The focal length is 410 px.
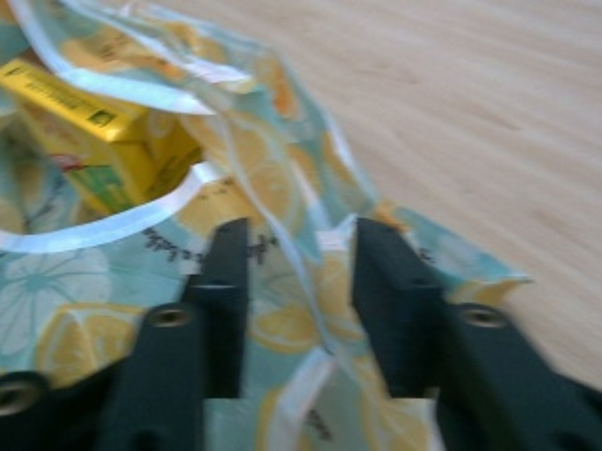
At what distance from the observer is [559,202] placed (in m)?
0.235

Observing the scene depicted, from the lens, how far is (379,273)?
8.5cm

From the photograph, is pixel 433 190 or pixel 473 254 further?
pixel 433 190

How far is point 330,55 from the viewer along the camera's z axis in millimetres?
307

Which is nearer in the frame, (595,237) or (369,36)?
(595,237)

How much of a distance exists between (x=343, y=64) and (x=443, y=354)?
268 mm

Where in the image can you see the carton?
[91,132]

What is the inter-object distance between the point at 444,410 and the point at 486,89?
0.266m

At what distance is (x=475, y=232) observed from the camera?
0.738 ft

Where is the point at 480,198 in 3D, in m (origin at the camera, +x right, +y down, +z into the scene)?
(0.100, -0.015, 0.236)

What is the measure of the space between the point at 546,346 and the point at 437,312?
0.151 meters

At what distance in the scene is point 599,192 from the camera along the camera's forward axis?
0.238m

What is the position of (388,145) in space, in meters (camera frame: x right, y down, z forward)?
(0.053, -0.050, 0.258)

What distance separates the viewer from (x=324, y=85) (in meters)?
0.289

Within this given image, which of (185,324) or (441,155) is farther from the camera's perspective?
(441,155)

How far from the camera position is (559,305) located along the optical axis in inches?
8.02

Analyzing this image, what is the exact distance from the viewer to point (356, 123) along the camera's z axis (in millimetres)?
269
